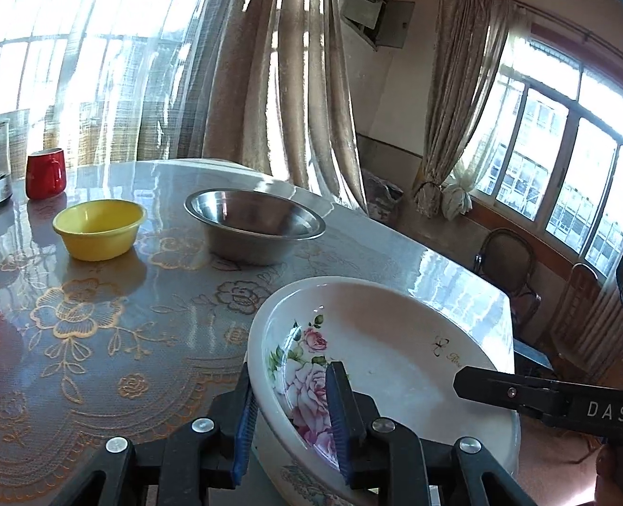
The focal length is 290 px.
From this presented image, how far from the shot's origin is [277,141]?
1066 mm

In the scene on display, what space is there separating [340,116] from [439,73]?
1158 mm

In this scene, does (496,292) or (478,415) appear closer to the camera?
(478,415)

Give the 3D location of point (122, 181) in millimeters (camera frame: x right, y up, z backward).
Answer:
(-394, 166, -506)

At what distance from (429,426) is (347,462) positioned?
9.8cm

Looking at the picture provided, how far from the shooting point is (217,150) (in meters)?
1.064

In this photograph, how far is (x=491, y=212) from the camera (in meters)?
1.905

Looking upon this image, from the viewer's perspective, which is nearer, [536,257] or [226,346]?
[226,346]

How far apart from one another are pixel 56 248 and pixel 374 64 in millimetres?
2452

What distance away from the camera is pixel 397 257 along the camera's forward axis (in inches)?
19.61

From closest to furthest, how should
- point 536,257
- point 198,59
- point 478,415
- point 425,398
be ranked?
point 478,415, point 425,398, point 198,59, point 536,257

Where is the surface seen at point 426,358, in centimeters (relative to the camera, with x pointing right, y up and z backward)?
(7.2, -6.3, -16.1)

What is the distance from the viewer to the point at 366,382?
0.145 metres

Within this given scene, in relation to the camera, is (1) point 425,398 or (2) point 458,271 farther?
(2) point 458,271

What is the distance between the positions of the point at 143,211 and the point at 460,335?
0.331m

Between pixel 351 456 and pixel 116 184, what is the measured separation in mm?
619

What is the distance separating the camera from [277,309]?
134 mm

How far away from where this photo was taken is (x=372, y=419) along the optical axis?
74mm

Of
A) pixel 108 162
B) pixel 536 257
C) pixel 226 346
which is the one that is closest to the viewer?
pixel 226 346

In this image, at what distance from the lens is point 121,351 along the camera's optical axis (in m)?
0.165

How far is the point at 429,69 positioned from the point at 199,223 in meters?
2.427

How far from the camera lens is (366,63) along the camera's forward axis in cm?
188.9

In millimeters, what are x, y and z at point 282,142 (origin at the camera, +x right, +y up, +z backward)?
(-107, 445, -1090)
